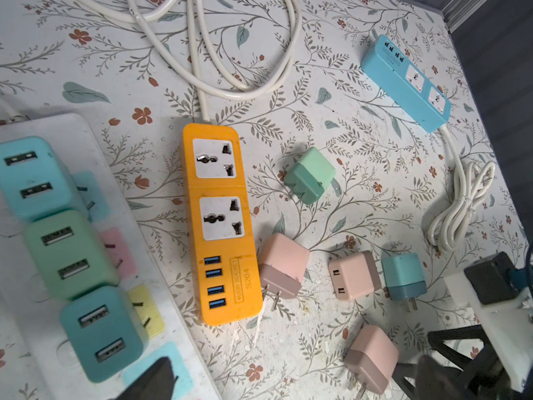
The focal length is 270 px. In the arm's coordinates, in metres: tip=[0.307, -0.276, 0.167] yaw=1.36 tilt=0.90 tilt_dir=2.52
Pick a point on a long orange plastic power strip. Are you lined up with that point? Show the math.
Long orange plastic power strip: pixel (219, 224)
Spot straight below the gripper: (212, 340)
Error right in the picture ≈ -0.008 m (measured parallel to the ground, though from here the point appears right of the landing spot)
Error up in the picture ≈ 0.085 m
Picture right, in the arm's axes = (cos(yaw), sin(yaw)) = (cos(1.36), sin(1.36)) = (0.209, 0.978)
Picture up, in the arm's axes = (-sin(yaw), cos(yaw)) = (-0.978, 0.209)
Move = error right × picture right + error up × picture up = -0.008 × (0.209, 0.978) + 0.085 × (-0.978, 0.209) = (-0.085, 0.010) m
Goal = tip + move = (0.307, -0.276) + (-0.085, 0.010) = (0.222, -0.266) m
Distance to move = √((-0.085)² + 0.010²) = 0.086 m
Lined up (within 0.02 m)? 0.086 ≥ 0.02, so no
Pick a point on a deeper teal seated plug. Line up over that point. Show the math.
Deeper teal seated plug: pixel (101, 331)
Spot straight below the gripper: (212, 340)
Error right in the picture ≈ -0.070 m
Error up in the picture ≈ 0.011 m
Picture right, in the arm's axes = (cos(yaw), sin(yaw)) = (cos(1.36), sin(1.36)) = (0.209, 0.978)
Picture up, in the arm's axes = (-sin(yaw), cos(yaw)) = (-0.978, 0.209)
Move = error right × picture right + error up × picture up = -0.070 × (0.209, 0.978) + 0.011 × (-0.978, 0.209) = (-0.025, -0.066) m
Goal = tip + move = (0.307, -0.276) + (-0.025, -0.066) = (0.282, -0.342) m
Distance to move = √((-0.025)² + (-0.066)²) = 0.071 m
Already lined up (within 0.02 m)? 0.071 ≥ 0.02, so no
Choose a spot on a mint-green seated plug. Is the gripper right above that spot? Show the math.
Mint-green seated plug: pixel (71, 253)
Spot straight below the gripper: (212, 340)
Error right in the picture ≈ -0.090 m
Error up in the picture ≈ 0.046 m
Picture right, in the arm's axes = (cos(yaw), sin(yaw)) = (cos(1.36), sin(1.36)) = (0.209, 0.978)
Picture up, in the arm's axes = (-sin(yaw), cos(yaw)) = (-0.978, 0.209)
Move = error right × picture right + error up × picture up = -0.090 × (0.209, 0.978) + 0.046 × (-0.978, 0.209) = (-0.064, -0.078) m
Goal = tip + move = (0.307, -0.276) + (-0.064, -0.078) = (0.243, -0.354) m
Distance to move = √((-0.064)² + (-0.078)²) = 0.101 m
Lined up (within 0.02 m)? 0.101 ≥ 0.02, so no
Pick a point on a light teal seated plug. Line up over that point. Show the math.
Light teal seated plug: pixel (33, 175)
Spot straight below the gripper: (212, 340)
Error right in the picture ≈ -0.113 m
Error up in the picture ≈ 0.083 m
Picture right, in the arm's axes = (cos(yaw), sin(yaw)) = (cos(1.36), sin(1.36)) = (0.209, 0.978)
Picture up, in the arm's axes = (-sin(yaw), cos(yaw)) = (-0.978, 0.209)
Move = error right × picture right + error up × picture up = -0.113 × (0.209, 0.978) + 0.083 × (-0.978, 0.209) = (-0.105, -0.093) m
Goal = tip + move = (0.307, -0.276) + (-0.105, -0.093) = (0.202, -0.369) m
Distance to move = √((-0.105)² + (-0.093)²) = 0.140 m
Already lined up (within 0.02 m)? 0.140 ≥ 0.02, so no
